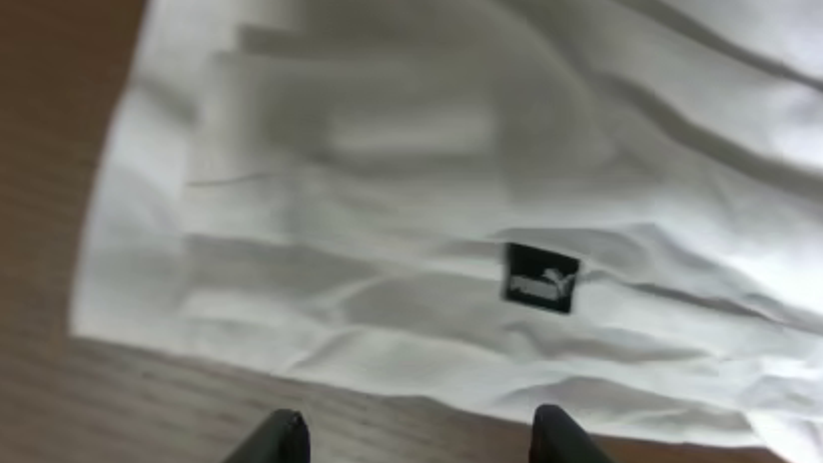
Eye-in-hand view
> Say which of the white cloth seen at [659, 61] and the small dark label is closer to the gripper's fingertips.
small dark label
